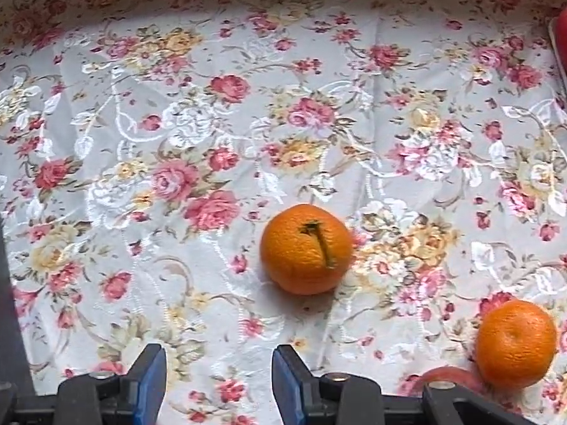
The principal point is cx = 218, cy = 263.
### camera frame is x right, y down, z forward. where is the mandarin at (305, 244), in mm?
(37, 3, 208)

